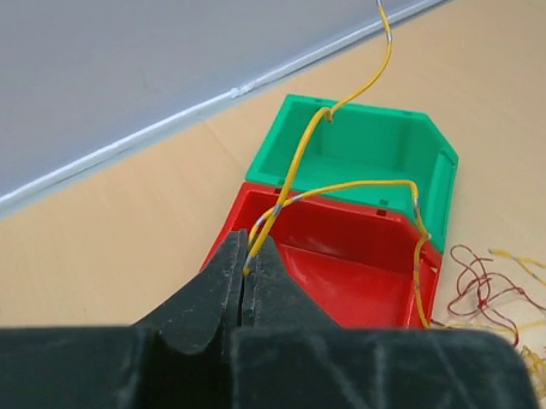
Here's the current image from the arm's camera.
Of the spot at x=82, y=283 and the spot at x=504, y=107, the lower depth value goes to the spot at x=82, y=283.
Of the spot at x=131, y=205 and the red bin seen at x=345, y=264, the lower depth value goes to the red bin seen at x=345, y=264.
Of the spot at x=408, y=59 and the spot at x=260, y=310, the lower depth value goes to the spot at x=260, y=310.
